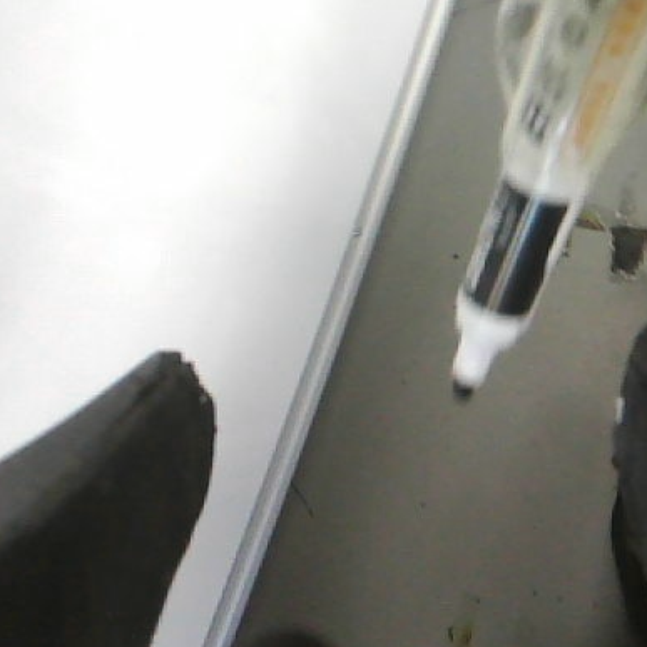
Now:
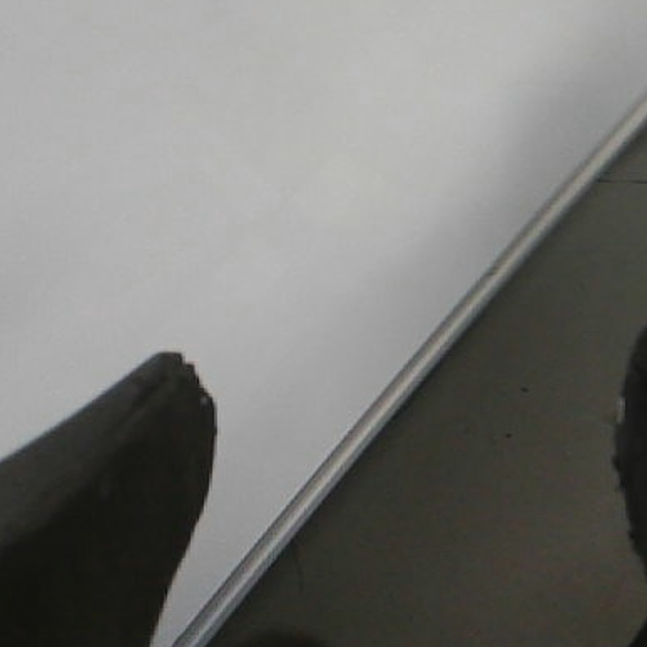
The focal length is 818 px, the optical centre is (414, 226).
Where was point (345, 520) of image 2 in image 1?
[322, 443]
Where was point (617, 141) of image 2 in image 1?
[442, 37]
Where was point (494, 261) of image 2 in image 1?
[353, 222]
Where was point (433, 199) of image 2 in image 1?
[257, 194]
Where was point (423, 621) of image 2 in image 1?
[427, 505]
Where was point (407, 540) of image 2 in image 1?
[387, 440]
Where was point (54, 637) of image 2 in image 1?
on the gripper
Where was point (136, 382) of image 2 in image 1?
on the gripper
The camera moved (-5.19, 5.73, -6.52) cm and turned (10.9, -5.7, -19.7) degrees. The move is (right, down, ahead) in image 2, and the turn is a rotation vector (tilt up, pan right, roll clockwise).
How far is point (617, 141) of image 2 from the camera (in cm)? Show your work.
In image 1: (442, 37)
Lens distortion: small
Corrected for the turn = (442, 37) rotated by (-10.9, 5.7, 19.7) degrees = (556, 226)
Parallax in y = 226 − 141 = 85 px
Pixels from centre = 226 − 226 = 0 px
Depth = (focal length × move down − pixels from centre × move ahead) ÷ parallax = (818 × 5.73 − 0 × (-6.52)) ÷ 85 = (4687.14 − 0) ÷ 85 = 4687.14 ÷ 85 = 55.1 cm
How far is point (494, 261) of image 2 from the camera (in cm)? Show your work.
In image 1: (353, 222)
Lens distortion: small
Corrected for the turn = (353, 222) rotated by (-10.9, 5.7, 19.7) degrees = (411, 369)
Parallax in y = 369 − 261 = 108 px
Pixels from centre = 369 − 226 = 143 px
Depth = (focal length × move down − pixels from centre × move ahead) ÷ parallax = (818 × 5.73 − 143 × (-6.52)) ÷ 108 = (4687.14 − (-932.36)) ÷ 108 = 5619.5 ÷ 108 = 52.0 cm
